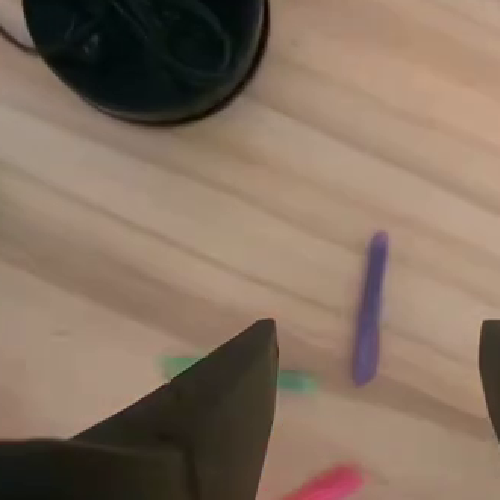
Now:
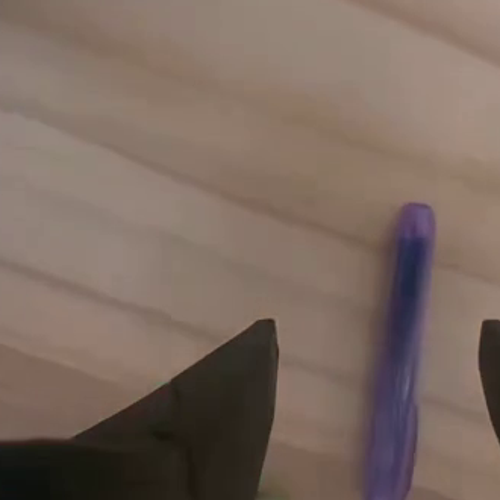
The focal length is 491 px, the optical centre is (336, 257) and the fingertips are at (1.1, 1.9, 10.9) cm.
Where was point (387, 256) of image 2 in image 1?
[364, 256]
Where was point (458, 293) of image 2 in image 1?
[401, 276]
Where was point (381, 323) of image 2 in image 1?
[360, 287]
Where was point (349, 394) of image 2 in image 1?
[343, 322]
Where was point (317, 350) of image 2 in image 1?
[327, 298]
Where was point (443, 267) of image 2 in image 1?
[395, 263]
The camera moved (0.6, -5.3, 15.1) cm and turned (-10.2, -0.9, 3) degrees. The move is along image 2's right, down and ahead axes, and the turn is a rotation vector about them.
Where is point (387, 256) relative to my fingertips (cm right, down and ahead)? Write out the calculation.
Match in image 1: (364, 256)
Lens distortion: small
With the camera's turn undone = (364, 256) rotated by (10.2, 0.9, -3) degrees = (370, 166)
Disparity in y = 166 - 256 = -90 px
Pixels from centre = 166 - 257 = -91 px
Depth = (focal length · move down - pixels from centre · move ahead) / disparity = (491 · (-5.3) - (-91) · 15.1) / (-90) = (-2602.3 - (-1374.1)) / (-90) = -1228.2 / (-90) = 13.6 cm
Right of the camera = (x - centre x) · depth / focal length = (387 - 336) · 13.6 / 491 = 1.4 cm
Down from the camera = (y - centre y) · depth / focal length = (256 - 257) · 13.6 / 491 = 0.0 cm
From the fingertips = (right, down, depth) - fingertips = (1.4, 0.0, 13.6) - (1.1, 1.9, 10.9) = (0.3, -1.9, 2.7) cm
Between the fingers? no
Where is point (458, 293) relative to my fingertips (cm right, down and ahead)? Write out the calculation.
Match in image 1: (401, 276)
Lens distortion: small
With the camera's turn undone = (401, 276) rotated by (10.2, 0.9, -3) degrees = (408, 184)
Disparity in y = 184 - 293 = -109 px
Pixels from centre = 184 - 257 = -73 px
Depth = (focal length · move down - pixels from centre · move ahead) / disparity = (491 · (-5.3) - (-73) · 15.1) / (-109) = (-2602.3 - (-1102.3)) / (-109) = -1500 / (-109) = 13.8 cm
Right of the camera = (x - centre x) · depth / focal length = (458 - 336) · 13.8 / 491 = 3.4 cm
Down from the camera = (y - centre y) · depth / focal length = (293 - 257) · 13.8 / 491 = 1.0 cm
From the fingertips = (right, down, depth) - fingertips = (3.4, 1.0, 13.8) - (1.1, 1.9, 10.9) = (2.3, -0.9, 2.9) cm
Between the fingers? no
